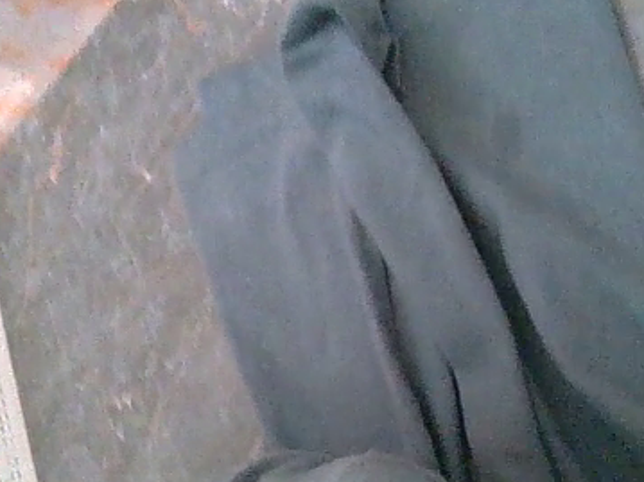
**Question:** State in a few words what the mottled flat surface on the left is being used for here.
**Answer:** Supporting the cloth

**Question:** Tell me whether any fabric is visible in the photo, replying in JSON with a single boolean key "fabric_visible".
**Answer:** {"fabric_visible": true}

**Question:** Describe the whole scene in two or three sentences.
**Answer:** A plain grey-blue piece of cloth with long folds and dark creases lies on a mottled grey-brown surface. The cloth fills the middle and right of the view, while a lighter patch with orange tints shows in the top left corner. The picture is grainy and slightly blurry.

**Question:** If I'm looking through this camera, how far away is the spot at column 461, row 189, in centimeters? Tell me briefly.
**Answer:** Somewhere near 24.9 cm.

